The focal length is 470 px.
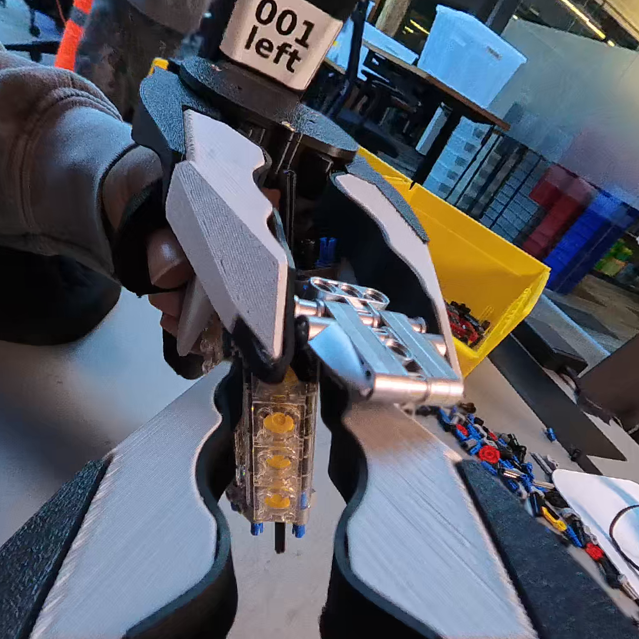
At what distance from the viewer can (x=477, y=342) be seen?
0.61 meters

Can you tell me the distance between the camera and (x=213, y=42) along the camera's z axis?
0.21 metres

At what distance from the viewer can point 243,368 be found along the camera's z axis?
126mm

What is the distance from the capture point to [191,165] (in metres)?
0.13

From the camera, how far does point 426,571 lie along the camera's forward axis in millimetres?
68

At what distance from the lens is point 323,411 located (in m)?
0.12
